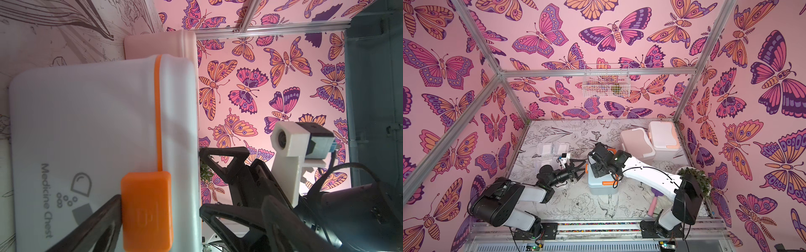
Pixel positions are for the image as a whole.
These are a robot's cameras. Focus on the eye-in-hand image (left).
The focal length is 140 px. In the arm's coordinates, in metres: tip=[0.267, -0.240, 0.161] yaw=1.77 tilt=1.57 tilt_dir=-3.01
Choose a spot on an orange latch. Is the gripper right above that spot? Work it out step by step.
Orange latch: at (146, 209)
Going straight down, the gripper lands at: (84, 208)
Gap right in the image: about -0.013 m, after correcting for the viewing angle (in raw pixels, the point is right of the landing spot)
Gap up in the image: about -0.009 m
Image right, in the arm's axes = (cos(yaw), sin(yaw)) = (cos(1.77), sin(1.77)) = (-0.198, 0.980)
Image up, in the arm's axes = (-sin(yaw), cos(yaw)) = (-0.980, -0.198)
Move = gap right * image right + gap up * image up = -0.013 * (-0.198, 0.980) + (-0.009) * (-0.980, -0.198) = (0.011, -0.011) m
Target = tip + move = (0.267, -0.240) + (0.011, -0.011) = (0.278, -0.251) m
Length of the move = sqrt(0.011^2 + (-0.011)^2) = 0.016 m
Lined up (within 0.02 m)? 0.016 < 0.02, so yes
